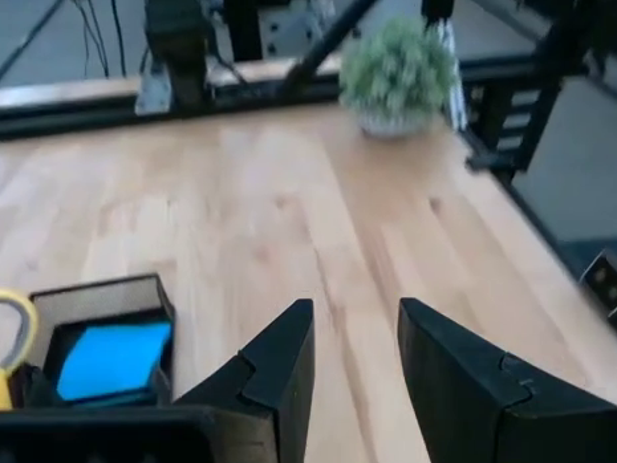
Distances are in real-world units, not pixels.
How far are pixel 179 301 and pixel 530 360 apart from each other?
0.308 m

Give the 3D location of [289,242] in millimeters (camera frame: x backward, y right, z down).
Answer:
(-452, -20, 11)

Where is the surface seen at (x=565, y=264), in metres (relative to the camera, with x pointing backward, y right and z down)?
(-0.410, 0.249, 0.032)

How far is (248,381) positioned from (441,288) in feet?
1.189

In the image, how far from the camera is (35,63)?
2.977 meters

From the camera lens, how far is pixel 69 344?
14.33 inches

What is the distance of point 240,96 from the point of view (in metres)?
0.656

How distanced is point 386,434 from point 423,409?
246mm

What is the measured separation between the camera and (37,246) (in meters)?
0.461

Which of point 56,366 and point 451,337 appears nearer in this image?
point 451,337

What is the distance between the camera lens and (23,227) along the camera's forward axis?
1.584 feet

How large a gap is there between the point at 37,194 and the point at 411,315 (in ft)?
1.846

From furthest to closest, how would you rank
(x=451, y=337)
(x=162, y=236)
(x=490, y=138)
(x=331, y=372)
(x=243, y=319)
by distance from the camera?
(x=490, y=138)
(x=162, y=236)
(x=243, y=319)
(x=331, y=372)
(x=451, y=337)

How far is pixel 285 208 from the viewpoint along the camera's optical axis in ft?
1.605

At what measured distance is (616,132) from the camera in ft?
6.968

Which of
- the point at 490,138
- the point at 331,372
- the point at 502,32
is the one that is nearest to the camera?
the point at 331,372

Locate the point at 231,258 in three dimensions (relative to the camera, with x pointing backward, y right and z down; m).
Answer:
(-0.438, -0.078, 0.027)

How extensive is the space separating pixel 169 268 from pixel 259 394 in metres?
0.394

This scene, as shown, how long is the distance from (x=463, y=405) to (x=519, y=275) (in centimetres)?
38.1

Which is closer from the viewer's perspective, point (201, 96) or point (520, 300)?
point (520, 300)

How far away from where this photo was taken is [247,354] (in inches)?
2.95

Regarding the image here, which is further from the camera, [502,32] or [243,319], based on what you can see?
[502,32]

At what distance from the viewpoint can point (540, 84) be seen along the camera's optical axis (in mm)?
698
